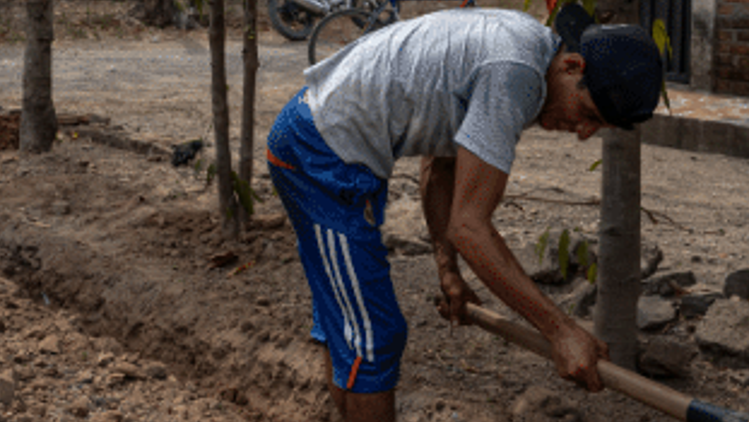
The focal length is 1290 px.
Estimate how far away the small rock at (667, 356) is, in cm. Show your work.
Endpoints: (638, 354), (697, 354)
Actual span ≈ 19.6 cm
Span in pixels = 697 - 638 = 59 px
Distance from the camera = focal length * actual span / span in pixels = 1290 * 19.6 / 59 = 428.5 cm
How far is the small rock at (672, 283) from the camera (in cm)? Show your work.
Endpoints: (642, 286), (695, 281)
Actual span ≈ 21.1 cm
Span in pixels = sqrt((695 - 642)^2 + (286 - 281)^2) = 53 px
Distance from the camera = focal length * actual span / span in pixels = 1290 * 21.1 / 53 = 513.6 cm
